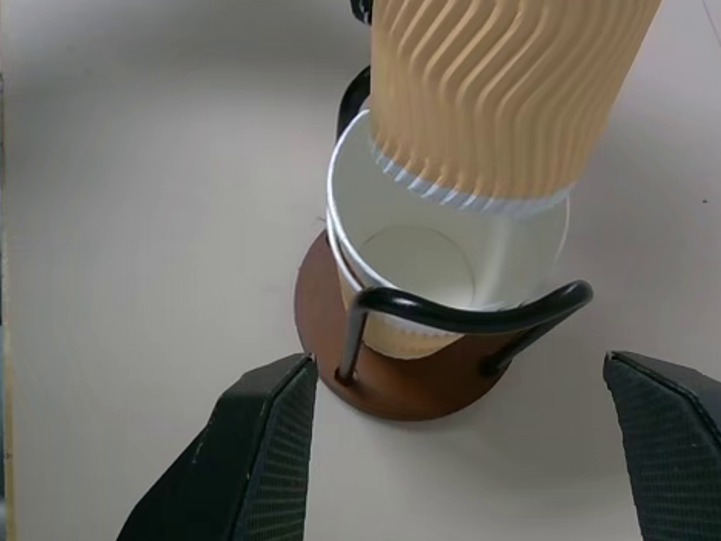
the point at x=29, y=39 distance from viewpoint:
11.8 inches
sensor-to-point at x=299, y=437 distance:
3.5 inches
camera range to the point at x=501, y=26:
4.4 inches
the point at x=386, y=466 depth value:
10.0 inches
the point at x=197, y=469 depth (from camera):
2.7 inches
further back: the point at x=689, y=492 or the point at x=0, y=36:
The point at x=0, y=36
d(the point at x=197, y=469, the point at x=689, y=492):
2.4 inches
